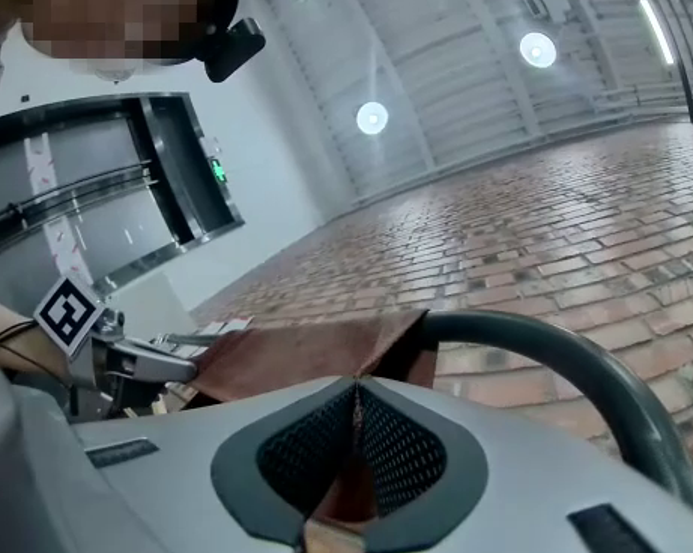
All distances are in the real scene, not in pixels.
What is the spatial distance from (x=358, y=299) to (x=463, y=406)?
0.649 m

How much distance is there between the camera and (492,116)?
9.627ft

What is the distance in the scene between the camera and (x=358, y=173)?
4.370m

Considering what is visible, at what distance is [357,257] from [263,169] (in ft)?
9.047

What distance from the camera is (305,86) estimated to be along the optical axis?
3813 millimetres

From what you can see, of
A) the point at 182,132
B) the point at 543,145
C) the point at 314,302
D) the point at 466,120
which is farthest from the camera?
the point at 466,120

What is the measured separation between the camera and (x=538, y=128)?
2.646 meters

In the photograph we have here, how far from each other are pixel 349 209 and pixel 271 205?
70.64 inches

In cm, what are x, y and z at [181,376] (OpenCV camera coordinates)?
(-19.3, 11.8, 22.6)

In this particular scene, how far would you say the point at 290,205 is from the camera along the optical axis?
11.345 ft

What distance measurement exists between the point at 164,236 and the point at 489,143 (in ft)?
16.313

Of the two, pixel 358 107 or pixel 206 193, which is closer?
pixel 206 193

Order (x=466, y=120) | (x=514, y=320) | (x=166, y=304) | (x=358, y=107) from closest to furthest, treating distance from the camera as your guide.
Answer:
(x=514, y=320), (x=166, y=304), (x=466, y=120), (x=358, y=107)

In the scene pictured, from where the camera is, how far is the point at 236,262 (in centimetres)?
257.0

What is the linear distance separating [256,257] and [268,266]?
0.678m

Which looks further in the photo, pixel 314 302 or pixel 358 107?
pixel 358 107

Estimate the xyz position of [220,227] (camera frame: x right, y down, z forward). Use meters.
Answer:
(-1.494, -0.557, 2.469)

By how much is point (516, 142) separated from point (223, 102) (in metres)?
4.733

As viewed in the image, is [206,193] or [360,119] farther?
[360,119]

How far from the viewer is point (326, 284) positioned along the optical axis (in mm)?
993

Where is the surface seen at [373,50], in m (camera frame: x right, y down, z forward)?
(0.436, -4.180, 3.046)

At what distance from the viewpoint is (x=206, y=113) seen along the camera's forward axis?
2.350 m

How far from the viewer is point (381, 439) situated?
0.303 feet
